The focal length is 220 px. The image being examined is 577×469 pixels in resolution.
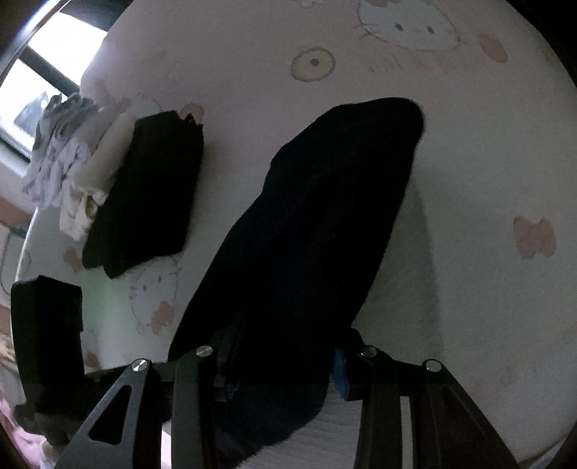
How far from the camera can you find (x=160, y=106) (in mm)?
345

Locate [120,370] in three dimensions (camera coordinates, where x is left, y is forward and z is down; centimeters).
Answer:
(6.5, 5.8, 4.7)

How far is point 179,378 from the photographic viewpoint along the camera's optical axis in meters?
0.062

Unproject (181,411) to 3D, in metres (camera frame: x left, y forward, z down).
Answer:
(0.032, 0.048, 0.049)

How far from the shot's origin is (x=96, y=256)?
0.236 meters

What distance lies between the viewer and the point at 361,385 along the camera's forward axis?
0.064m

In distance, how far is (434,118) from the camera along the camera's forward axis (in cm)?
15.6

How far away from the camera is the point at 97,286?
316 millimetres

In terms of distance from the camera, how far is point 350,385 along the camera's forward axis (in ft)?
0.212

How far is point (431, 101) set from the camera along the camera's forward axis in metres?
0.162

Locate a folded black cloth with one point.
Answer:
[151,188]

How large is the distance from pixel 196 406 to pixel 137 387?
2.5 cm
